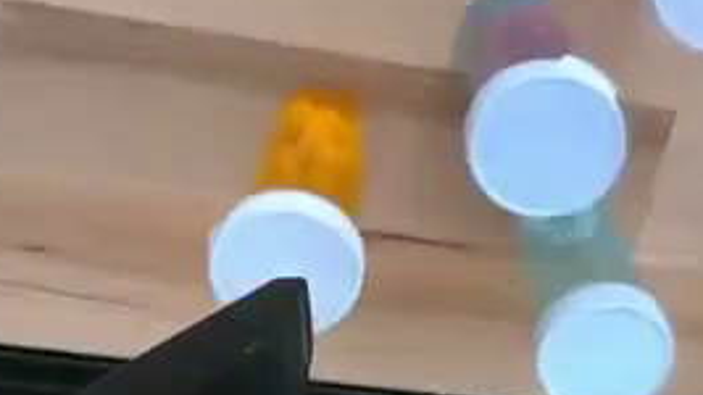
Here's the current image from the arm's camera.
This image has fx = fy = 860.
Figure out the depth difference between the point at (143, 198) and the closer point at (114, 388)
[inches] The range offset of the point at (143, 198) beyond the point at (114, 388) is 5.5in.
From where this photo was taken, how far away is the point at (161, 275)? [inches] From where the picture was taken, the point at (161, 275) is about 9.0in away.
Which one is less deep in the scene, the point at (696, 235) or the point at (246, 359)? In the comparison between the point at (696, 235) and the point at (246, 359), the closer to the camera is the point at (246, 359).
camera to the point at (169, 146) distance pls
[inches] Relative to the camera, the point at (169, 146) sits at a depth of 8.3in.
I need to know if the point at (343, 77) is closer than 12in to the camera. yes
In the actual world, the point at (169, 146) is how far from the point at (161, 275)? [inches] Straight-line distance, the point at (169, 146) to the point at (161, 275): 1.5in.
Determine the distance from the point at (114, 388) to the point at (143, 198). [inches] A straight line from the point at (114, 388) to the point at (143, 198) would be 5.7in long.
